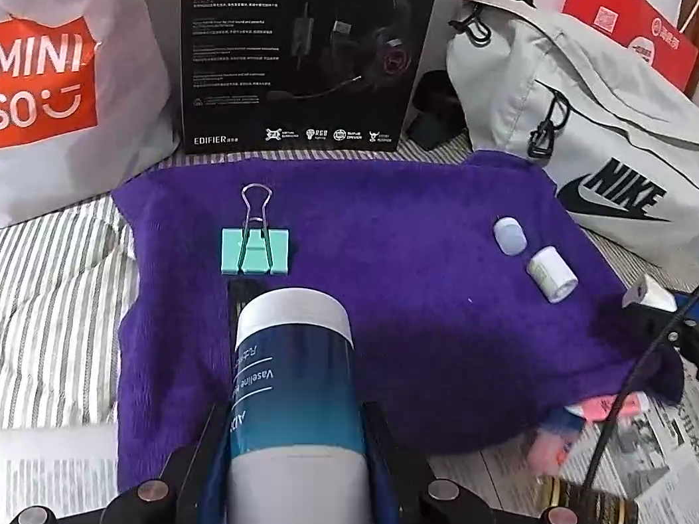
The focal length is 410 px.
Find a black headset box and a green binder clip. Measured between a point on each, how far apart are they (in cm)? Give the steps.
Black headset box: pixel (304, 2), depth ~ 25.1 cm
Green binder clip: pixel (245, 254), depth ~ 24.8 cm
Offset across the image ~ 20.7 cm
Depth offset = 25.1 - 24.8 = 0.3 cm
Straight-line distance = sqrt(offset across the image**2 + depth offset**2) = sqrt(20.7**2 + 0.3**2) = 20.7 cm
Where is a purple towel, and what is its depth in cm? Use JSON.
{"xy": [463, 350], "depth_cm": 23.1}
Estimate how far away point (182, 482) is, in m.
0.082
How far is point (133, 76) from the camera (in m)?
0.235
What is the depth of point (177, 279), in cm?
22.1
